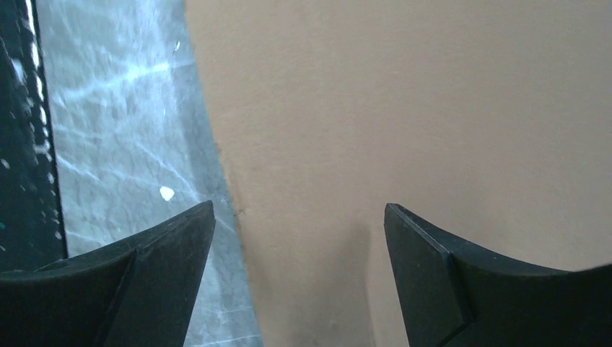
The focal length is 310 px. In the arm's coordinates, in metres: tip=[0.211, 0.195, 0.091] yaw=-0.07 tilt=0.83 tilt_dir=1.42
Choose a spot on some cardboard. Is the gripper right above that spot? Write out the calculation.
Cardboard: pixel (478, 72)
Where the gripper would land: (299, 211)
Offset right in the picture ≈ 0.101 m
Offset up in the picture ≈ 0.073 m
Picture right, in the arm's axes = (cos(yaw), sin(yaw)) = (cos(-0.07), sin(-0.07)) = (0.998, -0.070)
Picture up, in the arm's axes = (-sin(yaw), cos(yaw)) = (0.070, 0.998)
Move = offset right × picture right + offset up × picture up = 0.101 × (0.998, -0.070) + 0.073 × (0.070, 0.998) = (0.106, 0.066) m
New position = tip + move = (0.211, 0.195) + (0.106, 0.066) = (0.317, 0.261) m
Distance to move = √(0.106² + 0.066²) = 0.125 m
Lined up (within 0.02 m)? 0.125 ≥ 0.02, so no
